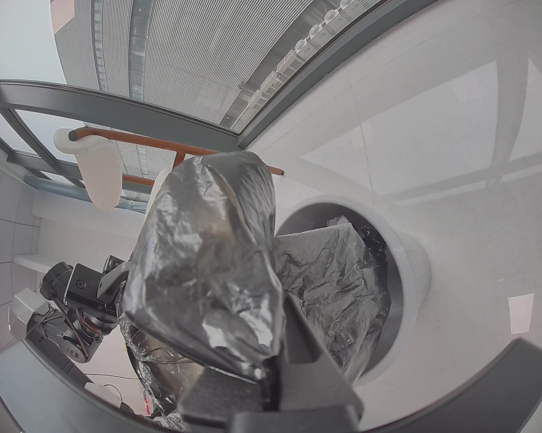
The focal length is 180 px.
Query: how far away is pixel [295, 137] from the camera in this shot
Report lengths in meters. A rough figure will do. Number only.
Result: 0.65
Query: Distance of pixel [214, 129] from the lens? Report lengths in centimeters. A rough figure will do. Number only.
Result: 98
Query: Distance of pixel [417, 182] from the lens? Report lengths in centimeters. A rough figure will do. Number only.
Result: 28
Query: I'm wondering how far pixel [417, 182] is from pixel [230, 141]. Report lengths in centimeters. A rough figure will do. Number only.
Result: 101
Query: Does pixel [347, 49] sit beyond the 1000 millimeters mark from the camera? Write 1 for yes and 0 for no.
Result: 0
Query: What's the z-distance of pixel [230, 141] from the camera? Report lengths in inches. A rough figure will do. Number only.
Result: 41
